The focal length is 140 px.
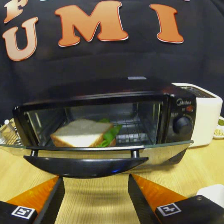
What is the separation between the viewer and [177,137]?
0.713 ft

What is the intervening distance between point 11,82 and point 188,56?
0.982 m

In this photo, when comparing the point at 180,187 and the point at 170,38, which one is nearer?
the point at 180,187

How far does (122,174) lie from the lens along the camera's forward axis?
257 millimetres

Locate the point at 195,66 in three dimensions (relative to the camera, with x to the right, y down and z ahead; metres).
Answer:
(0.447, -0.282, 0.583)

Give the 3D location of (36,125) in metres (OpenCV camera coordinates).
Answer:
(-0.147, 0.029, 0.241)

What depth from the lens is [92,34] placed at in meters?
0.537

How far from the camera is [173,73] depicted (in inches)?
23.92

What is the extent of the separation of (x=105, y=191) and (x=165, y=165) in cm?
14.3

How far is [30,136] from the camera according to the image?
0.224 m

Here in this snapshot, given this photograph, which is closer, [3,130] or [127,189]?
[127,189]

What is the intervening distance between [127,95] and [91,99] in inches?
2.09

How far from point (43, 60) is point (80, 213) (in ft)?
2.349

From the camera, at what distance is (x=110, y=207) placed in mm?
185

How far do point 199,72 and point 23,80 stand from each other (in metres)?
0.947

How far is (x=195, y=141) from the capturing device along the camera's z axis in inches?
11.91

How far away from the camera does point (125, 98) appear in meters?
0.198

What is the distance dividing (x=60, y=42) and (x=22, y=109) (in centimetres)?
52.2

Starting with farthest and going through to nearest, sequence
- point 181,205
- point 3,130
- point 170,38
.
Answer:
point 170,38 → point 3,130 → point 181,205

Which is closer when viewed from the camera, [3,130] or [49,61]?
[3,130]

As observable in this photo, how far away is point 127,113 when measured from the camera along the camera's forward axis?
1.393 feet

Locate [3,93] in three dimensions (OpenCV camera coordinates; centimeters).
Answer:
(-66.6, -14.7, 65.4)

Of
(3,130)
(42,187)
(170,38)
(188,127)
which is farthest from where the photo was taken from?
(170,38)
